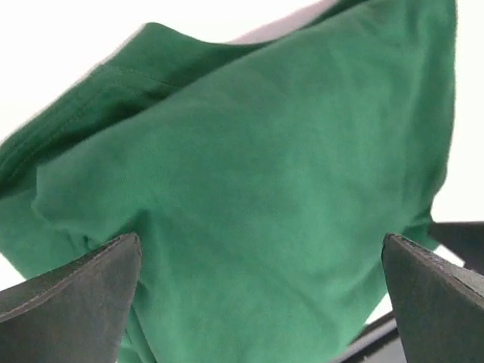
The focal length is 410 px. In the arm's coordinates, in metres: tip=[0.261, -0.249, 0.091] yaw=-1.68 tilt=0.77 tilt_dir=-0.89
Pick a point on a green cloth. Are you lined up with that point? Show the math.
Green cloth: pixel (260, 164)
Going straight down, the gripper lands at: (203, 203)
Error right in the image: about 0.029 m
Error up in the image: about 0.014 m
Image right, in the arm's axes = (cos(yaw), sin(yaw)) = (cos(-1.68), sin(-1.68)) = (-0.109, -0.994)
Image up, in the arm's axes = (-sin(yaw), cos(yaw)) = (0.994, -0.109)
Move = error right * image right + error up * image up = 0.029 * (-0.109, -0.994) + 0.014 * (0.994, -0.109) = (0.011, -0.030) m
New position = tip + move = (0.261, -0.249) + (0.011, -0.030) = (0.272, -0.279) m
Distance to move = sqrt(0.011^2 + (-0.030)^2) = 0.032 m
Lined up (within 0.02 m)? 0.032 >= 0.02, so no
